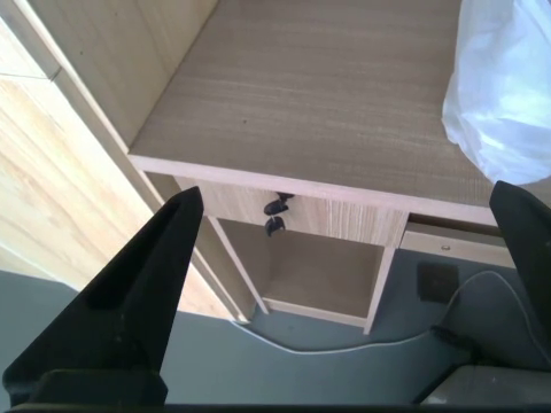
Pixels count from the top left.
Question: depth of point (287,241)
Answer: 1027 mm

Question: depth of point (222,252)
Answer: 758 mm

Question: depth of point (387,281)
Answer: 1059 mm

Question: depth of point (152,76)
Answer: 469 mm

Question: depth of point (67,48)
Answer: 346 mm

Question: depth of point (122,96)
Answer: 425 mm

